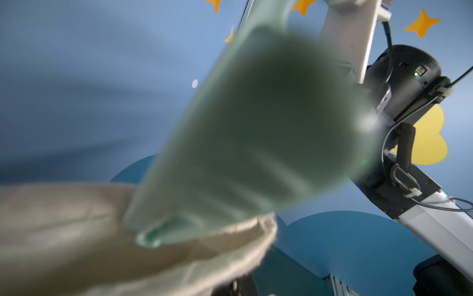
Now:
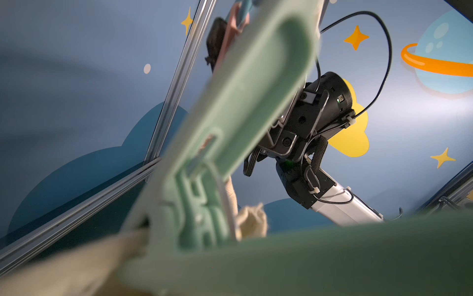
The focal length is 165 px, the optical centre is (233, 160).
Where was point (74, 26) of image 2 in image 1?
[144, 54]
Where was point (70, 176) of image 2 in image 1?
[134, 174]
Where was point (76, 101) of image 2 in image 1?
[141, 112]
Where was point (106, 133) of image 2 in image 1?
[161, 140]
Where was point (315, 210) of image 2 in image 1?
moved
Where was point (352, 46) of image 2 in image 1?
[416, 34]
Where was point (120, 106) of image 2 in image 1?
[172, 117]
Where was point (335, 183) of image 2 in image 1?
moved
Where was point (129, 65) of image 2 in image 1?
[181, 82]
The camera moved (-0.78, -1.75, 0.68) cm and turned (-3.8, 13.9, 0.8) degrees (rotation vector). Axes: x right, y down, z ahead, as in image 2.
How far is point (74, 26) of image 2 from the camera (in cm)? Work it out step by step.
Match in image 1: (144, 54)
Lens distortion: small, but non-square pixels can throw off triangulation
Depth by eye ≈ 23.0 cm
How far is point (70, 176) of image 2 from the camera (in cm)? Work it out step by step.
Match in image 1: (134, 174)
Lens distortion: small
Corrected for the turn = (134, 174) rotated by (3.8, -13.9, -0.8) degrees = (70, 167)
Disparity in y = 167 − 176 = -9 px, too small to triangulate
Depth by eye ≈ 36.0 cm
